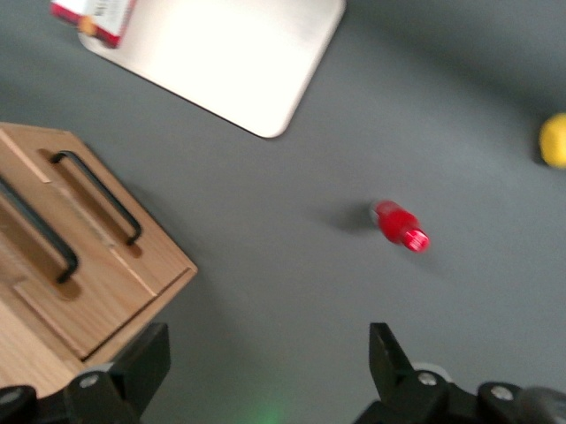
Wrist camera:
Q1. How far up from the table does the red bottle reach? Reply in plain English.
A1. The red bottle stands 18.8cm high.

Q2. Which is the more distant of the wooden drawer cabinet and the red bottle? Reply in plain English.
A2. Measured from the camera, the farther of the wooden drawer cabinet and the red bottle is the red bottle.

